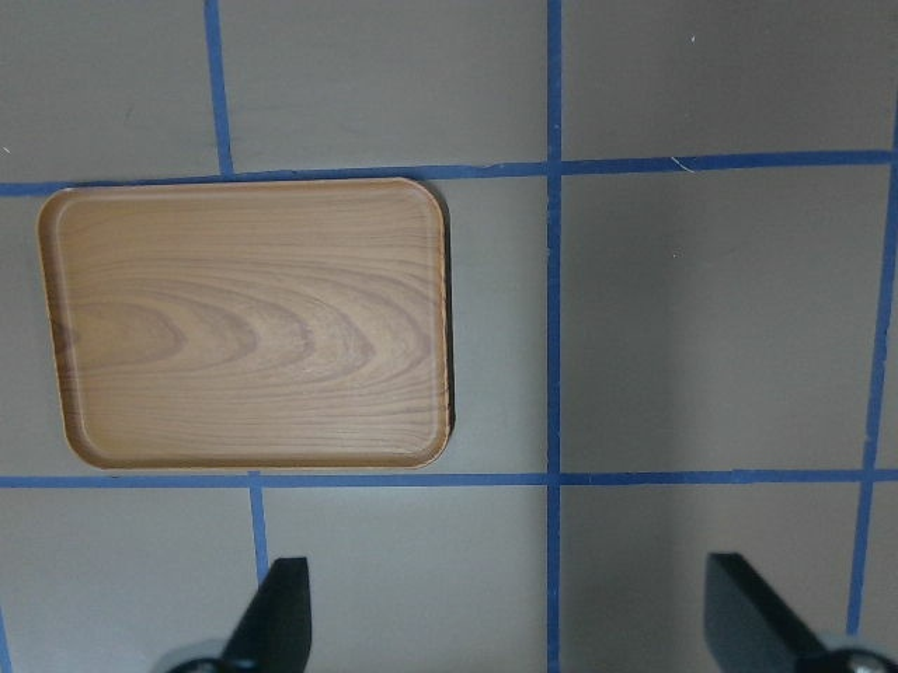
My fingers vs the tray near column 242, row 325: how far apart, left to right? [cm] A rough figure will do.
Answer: 18 cm left
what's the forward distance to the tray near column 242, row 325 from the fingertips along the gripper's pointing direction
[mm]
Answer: Approx. 350 mm
